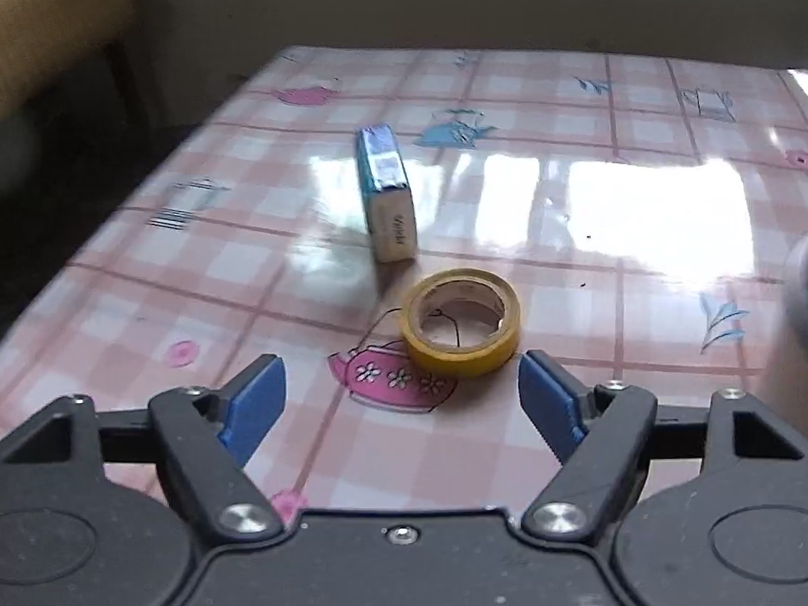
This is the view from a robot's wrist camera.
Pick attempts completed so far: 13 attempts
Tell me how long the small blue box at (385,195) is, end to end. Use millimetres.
86
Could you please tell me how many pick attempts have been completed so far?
13 attempts
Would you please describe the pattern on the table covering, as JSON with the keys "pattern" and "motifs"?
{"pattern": "pink and white check", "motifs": ["teapots", "flowers", "leaf sprigs"]}
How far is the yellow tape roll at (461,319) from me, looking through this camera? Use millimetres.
268
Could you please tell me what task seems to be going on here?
Seemingly picking up a tabletop object with a gripper.
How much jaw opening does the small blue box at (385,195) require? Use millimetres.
27
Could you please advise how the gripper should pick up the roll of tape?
Close the fingers gently on the outer sides of the ring, keeping it level so it doesn't slip or get squashed.
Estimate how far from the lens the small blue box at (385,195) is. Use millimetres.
286
